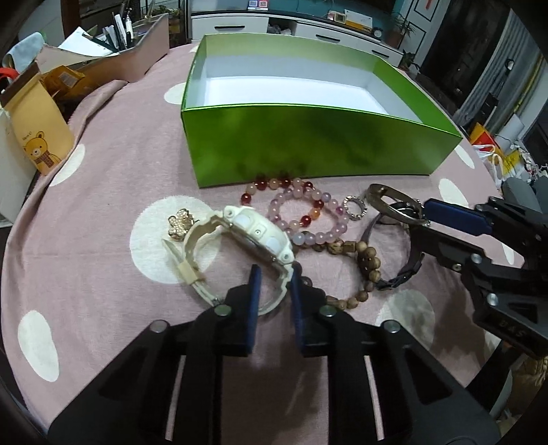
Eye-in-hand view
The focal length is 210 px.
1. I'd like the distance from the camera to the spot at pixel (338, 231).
~142 millimetres
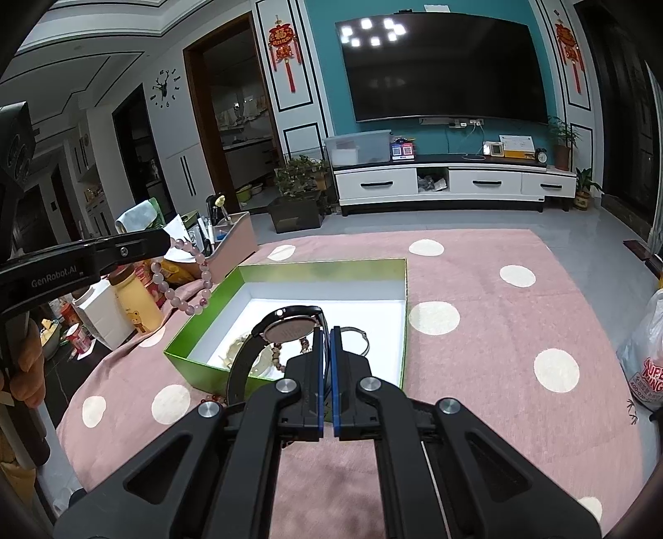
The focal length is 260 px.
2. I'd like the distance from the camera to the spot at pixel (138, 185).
~2952 millimetres
